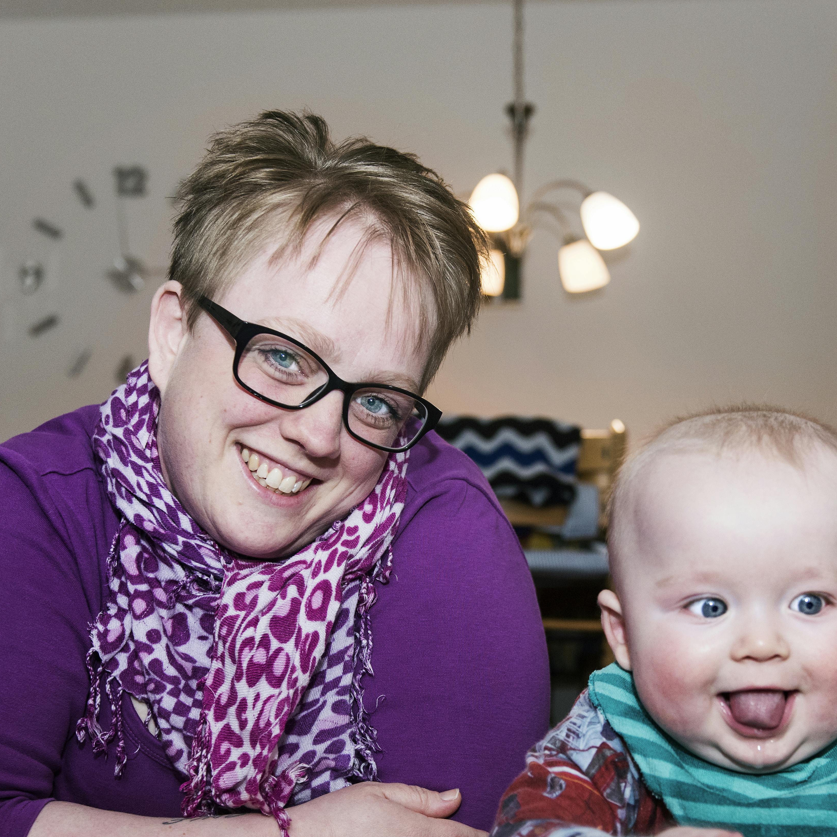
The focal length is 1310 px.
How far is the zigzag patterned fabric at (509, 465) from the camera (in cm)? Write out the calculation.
Edges: (435, 430), (579, 449)
Real size ≈ 34.3 cm
Size in the image = √((579 - 435)² + (449 - 430)²) = 145 px
Distance = focal length × real size / size in the image = 1310 × 34.3 / 145 = 309.9 cm
